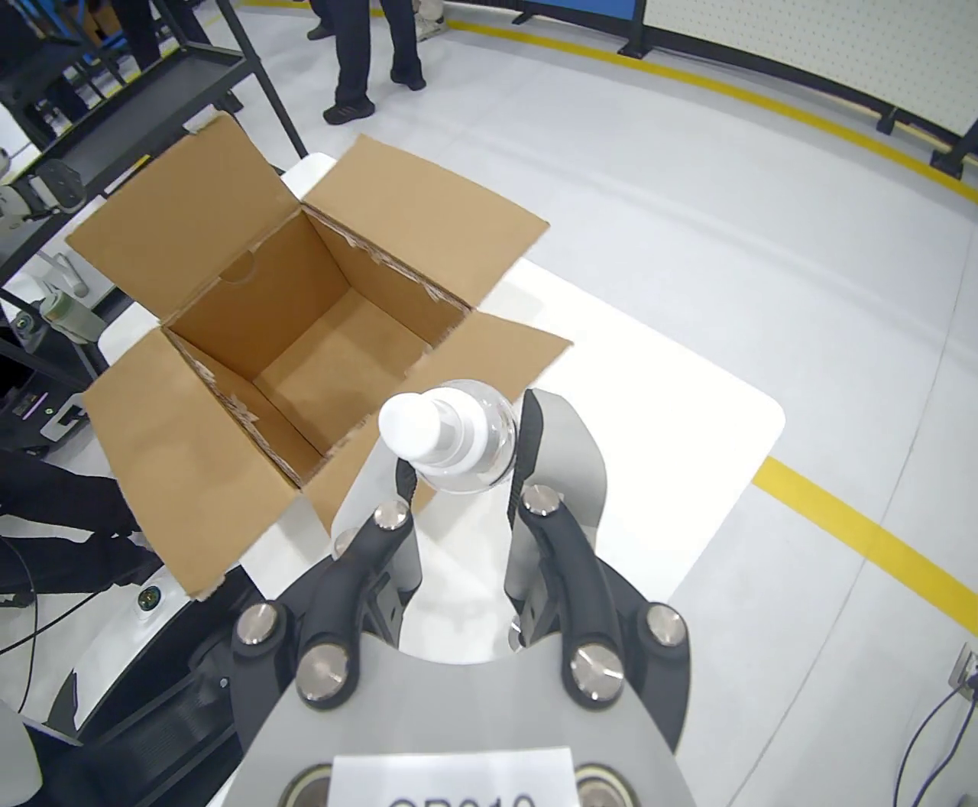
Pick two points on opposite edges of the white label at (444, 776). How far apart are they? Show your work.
True size ≈ 3.3 cm
Opposite edges: (331, 776), (574, 776)
Size in pixels = 574 - 331 = 243 px
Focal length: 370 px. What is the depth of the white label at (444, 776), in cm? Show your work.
Depth = focal length × true size / size in pixels = 370 × 3.3 / 243 = 5.0 cm
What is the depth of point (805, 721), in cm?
74.1
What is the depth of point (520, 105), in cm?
173.5
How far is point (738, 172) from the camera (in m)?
1.40
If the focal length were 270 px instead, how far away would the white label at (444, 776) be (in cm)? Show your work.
Depth = focal length × true size / size in pixels = 270 × 3.3 / 243 = 3.7 cm
